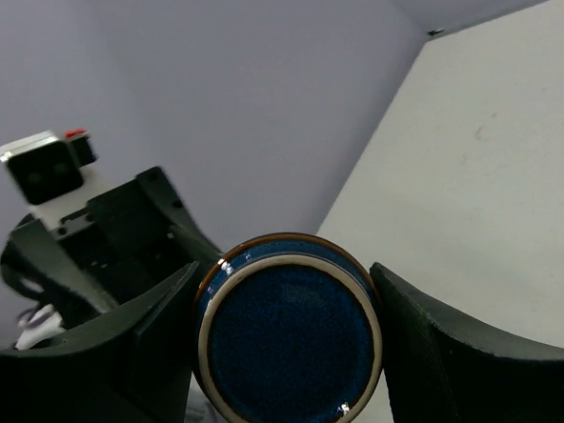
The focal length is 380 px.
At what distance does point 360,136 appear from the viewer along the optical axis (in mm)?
862

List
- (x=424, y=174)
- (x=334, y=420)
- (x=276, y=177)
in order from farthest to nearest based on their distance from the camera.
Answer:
(x=276, y=177) → (x=424, y=174) → (x=334, y=420)

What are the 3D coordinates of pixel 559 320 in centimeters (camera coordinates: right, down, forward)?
(25.8, 10.1, 33.7)

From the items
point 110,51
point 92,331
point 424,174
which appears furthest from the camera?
point 110,51

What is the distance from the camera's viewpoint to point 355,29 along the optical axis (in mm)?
811

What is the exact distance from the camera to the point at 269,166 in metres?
0.812

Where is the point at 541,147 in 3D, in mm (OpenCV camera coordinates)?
(315, -78, 443)

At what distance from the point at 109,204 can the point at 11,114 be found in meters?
0.532

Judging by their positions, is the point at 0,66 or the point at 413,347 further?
the point at 0,66

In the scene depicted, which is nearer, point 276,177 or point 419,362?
point 419,362

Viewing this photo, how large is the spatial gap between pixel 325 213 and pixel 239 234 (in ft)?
0.672

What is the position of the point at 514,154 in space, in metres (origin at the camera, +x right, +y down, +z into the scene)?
(0.300, -0.073, 0.471)

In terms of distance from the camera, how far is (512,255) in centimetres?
40.9

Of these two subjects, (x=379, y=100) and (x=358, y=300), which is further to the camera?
(x=379, y=100)

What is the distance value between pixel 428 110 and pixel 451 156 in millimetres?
154

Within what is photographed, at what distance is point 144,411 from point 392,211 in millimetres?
598

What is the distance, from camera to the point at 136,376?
7.7 cm

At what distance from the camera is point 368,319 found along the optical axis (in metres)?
0.102

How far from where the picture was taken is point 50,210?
274 millimetres

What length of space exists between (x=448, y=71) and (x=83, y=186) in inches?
26.10

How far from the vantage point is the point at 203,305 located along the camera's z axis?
4.12 inches

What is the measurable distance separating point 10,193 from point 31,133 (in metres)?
0.114

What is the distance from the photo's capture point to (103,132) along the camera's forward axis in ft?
2.303
